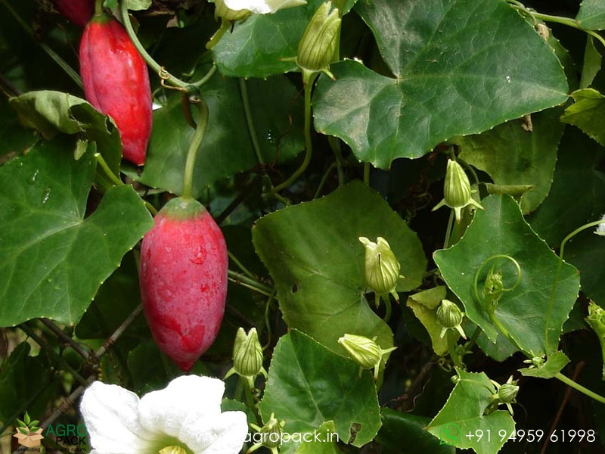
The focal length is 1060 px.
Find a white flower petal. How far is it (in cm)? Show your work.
Position in the image: (181, 404)
Endpoints: (141, 420), (224, 387)
Span in pixels = √((224 − 141)² + (420 − 387)²) = 89 px
Real span ≈ 2.5 cm
Depth = focal length × real span / span in pixels = 1060 × 2.5 / 89 = 29.8 cm
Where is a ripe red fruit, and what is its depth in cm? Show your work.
Position in the image: (183, 281)
Endpoints: (183, 199), (184, 370)
Span in pixels = √((184 − 183)² + (370 − 199)²) = 171 px
Real span ≈ 5.2 cm
Depth = focal length × real span / span in pixels = 1060 × 5.2 / 171 = 32.2 cm
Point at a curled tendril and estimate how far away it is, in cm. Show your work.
Position in the image: (494, 282)
Endpoints: (485, 308), (508, 255)
Span in pixels = √((508 − 485)² + (308 − 255)²) = 58 px
Real span ≈ 1.8 cm
Depth = focal length × real span / span in pixels = 1060 × 1.8 / 58 = 32.9 cm
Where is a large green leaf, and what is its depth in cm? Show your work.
Position in the image: (334, 262)
Endpoints: (310, 334), (358, 181)
Span in pixels = √((358 − 310)² + (334 − 181)²) = 160 px
Real span ≈ 5.2 cm
Depth = focal length × real span / span in pixels = 1060 × 5.2 / 160 = 34.5 cm
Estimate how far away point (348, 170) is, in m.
0.39
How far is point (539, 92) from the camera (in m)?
0.32
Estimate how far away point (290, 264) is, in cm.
34.8
